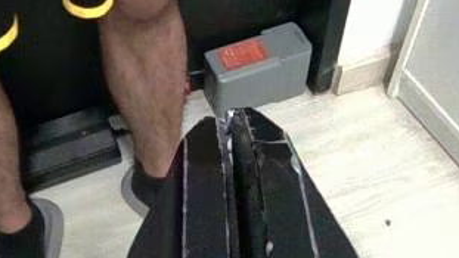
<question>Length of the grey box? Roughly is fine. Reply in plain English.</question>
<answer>My estimate is 7 inches.</answer>
